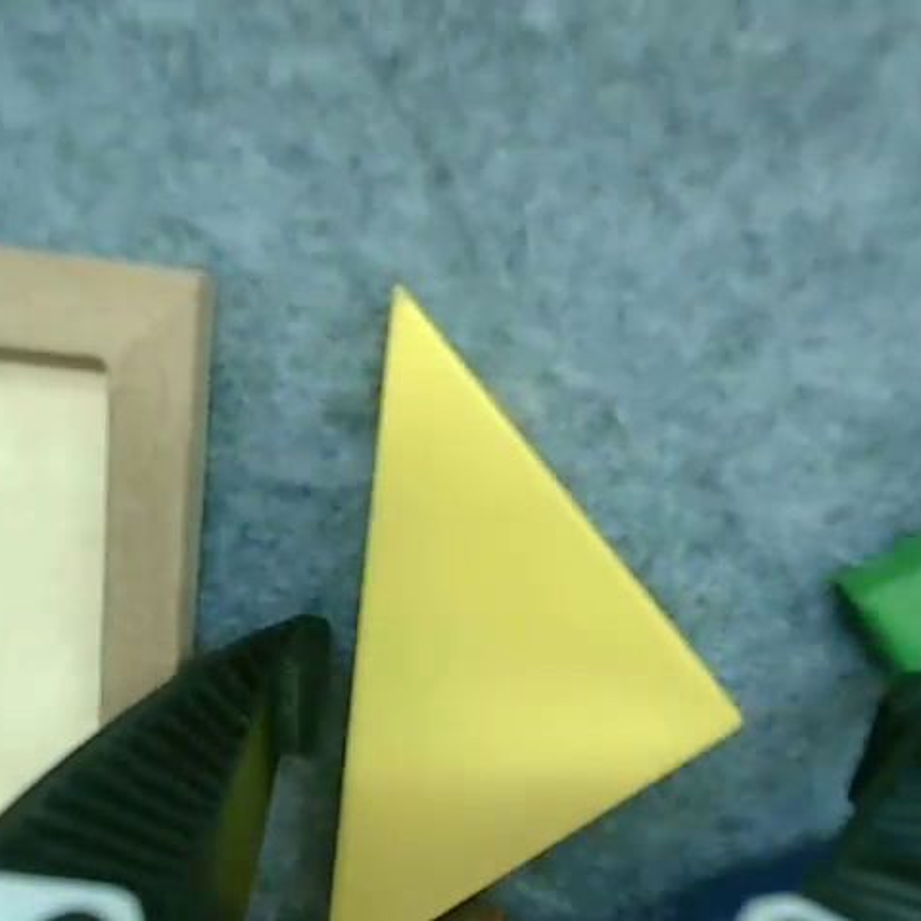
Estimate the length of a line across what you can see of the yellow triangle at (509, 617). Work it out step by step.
Real size ≈ 3.8 cm
Edge pixels: (360, 603), (678, 633)
Apparent size = sqrt((678 - 360)^2 + (633 - 603)^2) = 319 px
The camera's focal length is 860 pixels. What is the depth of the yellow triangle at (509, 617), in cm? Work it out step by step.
Distance from the camera = focal length * real size / apparent size = 860 * 3.8 / 319 = 10.2 cm
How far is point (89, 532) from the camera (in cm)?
10.9
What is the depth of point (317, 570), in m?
0.112
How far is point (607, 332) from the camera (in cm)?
10.1
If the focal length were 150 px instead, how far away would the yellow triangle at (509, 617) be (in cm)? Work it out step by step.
Distance from the camera = focal length * real size / apparent size = 150 * 3.8 / 319 = 1.8 cm
